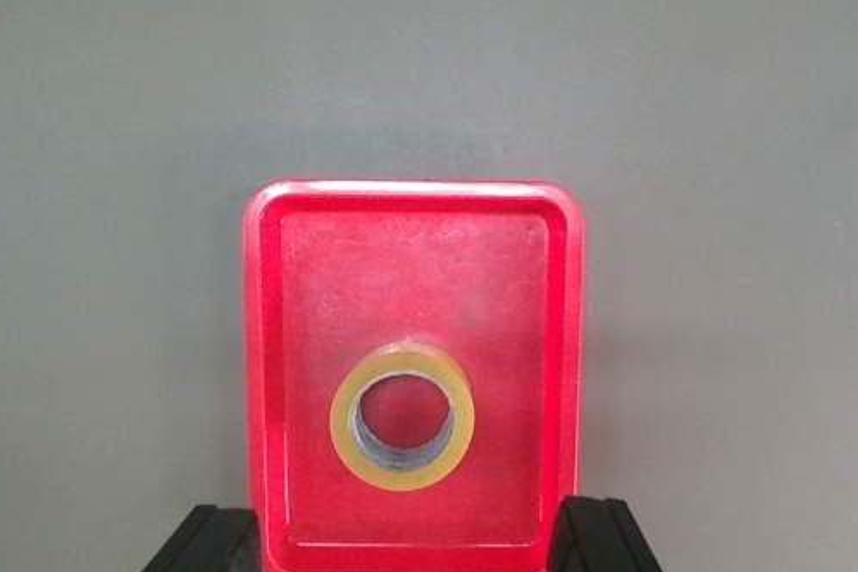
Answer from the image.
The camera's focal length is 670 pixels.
How far is it from the red tray at (460, 274) over to the tape at (385, 466)? No need to be exact. Tell me briefly.
About 16 centimeters apart.
What's the grasp width for the tape at (385, 466)? No need to be exact. Tell me briefly.
11 centimeters or so.
Tell me the distance from the viewpoint to the tape at (385, 466). No need to be exact. Tell me briefly.
Estimated at 52 centimeters.
Quick one: depth of the red tray? No need to be exact. Tell me briefly.
Estimated at 55 centimeters.
